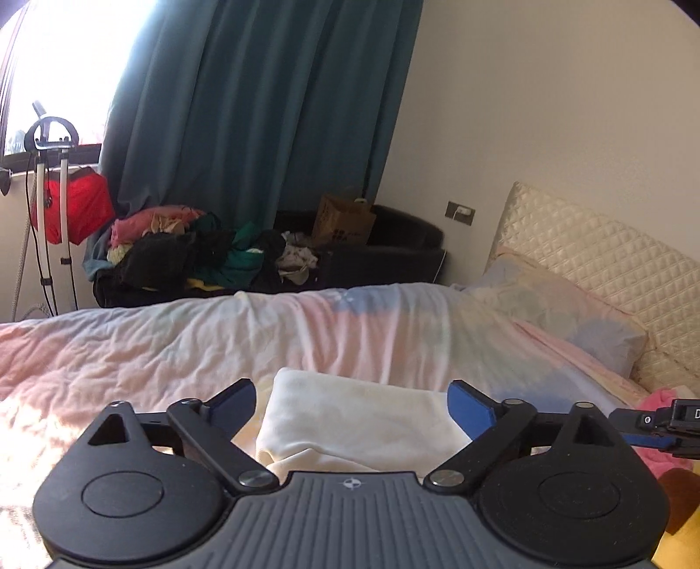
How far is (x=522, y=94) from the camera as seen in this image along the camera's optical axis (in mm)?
1126

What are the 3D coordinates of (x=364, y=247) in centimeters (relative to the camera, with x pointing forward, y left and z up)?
(129.4, -4.3, 23.4)

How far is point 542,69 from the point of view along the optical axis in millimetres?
1005

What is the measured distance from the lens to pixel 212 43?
1.03m

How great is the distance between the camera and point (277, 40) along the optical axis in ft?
3.85

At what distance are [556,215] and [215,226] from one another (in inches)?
56.19

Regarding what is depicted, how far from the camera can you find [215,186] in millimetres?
1409

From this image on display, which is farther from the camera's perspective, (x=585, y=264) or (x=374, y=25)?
(x=374, y=25)

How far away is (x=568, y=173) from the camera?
3.409 feet

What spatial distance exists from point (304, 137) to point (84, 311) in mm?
1419

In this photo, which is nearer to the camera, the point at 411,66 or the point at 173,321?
the point at 173,321

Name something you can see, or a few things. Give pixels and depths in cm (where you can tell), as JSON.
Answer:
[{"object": "curtain", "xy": [263, 110], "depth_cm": 134.4}, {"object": "folded white cloth", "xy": [350, 431]}, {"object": "bed", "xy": [175, 342], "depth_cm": 51.9}]

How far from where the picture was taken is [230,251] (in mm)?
1171

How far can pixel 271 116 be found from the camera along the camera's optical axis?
138.6cm

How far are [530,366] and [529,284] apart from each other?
414 millimetres

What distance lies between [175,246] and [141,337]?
56.9 cm

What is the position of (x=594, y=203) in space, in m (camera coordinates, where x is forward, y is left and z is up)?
(0.968, -0.938, 0.400)

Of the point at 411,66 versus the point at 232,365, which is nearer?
the point at 232,365
